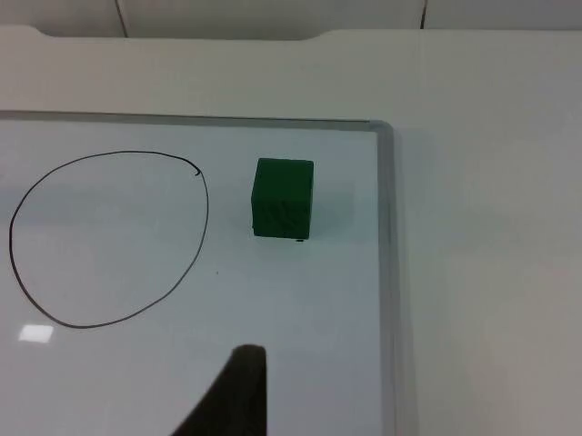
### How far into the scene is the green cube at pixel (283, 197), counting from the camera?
Maybe 0.451 m.

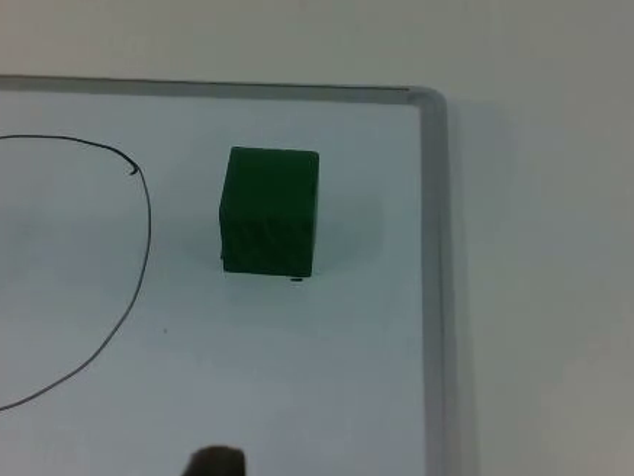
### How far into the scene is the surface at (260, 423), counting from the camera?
Maybe 0.422 m.

